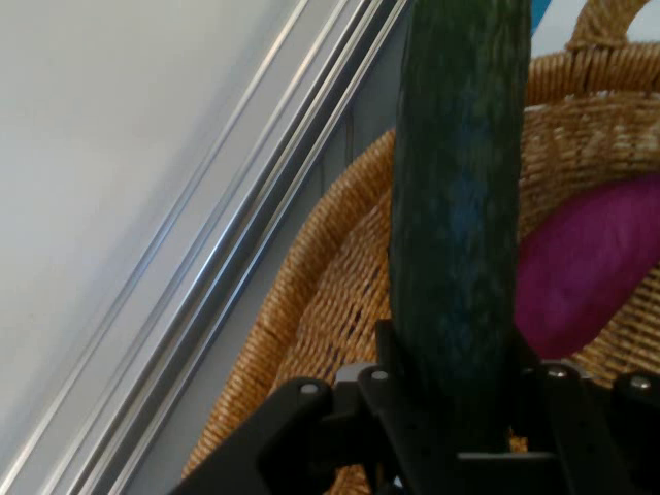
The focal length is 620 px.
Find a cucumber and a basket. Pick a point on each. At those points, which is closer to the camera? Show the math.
Cucumber: at (466, 56), depth: about 12.9 cm
Basket: at (592, 112), depth: about 26.9 cm
Comparison: 12.9 < 26.9
Closer to the camera: cucumber
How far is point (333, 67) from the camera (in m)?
0.427
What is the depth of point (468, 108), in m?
0.131
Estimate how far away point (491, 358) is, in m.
0.145
